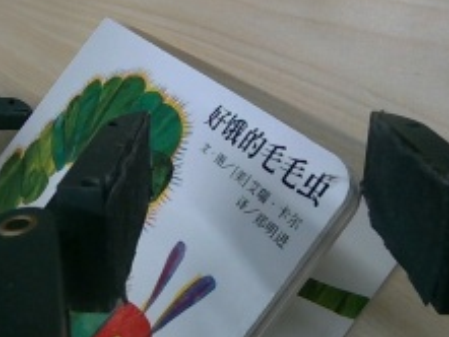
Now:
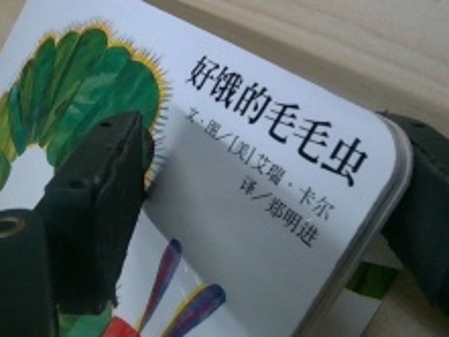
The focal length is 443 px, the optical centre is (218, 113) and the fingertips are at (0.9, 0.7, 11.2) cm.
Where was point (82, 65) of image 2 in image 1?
[121, 104]
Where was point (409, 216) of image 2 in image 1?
[402, 215]
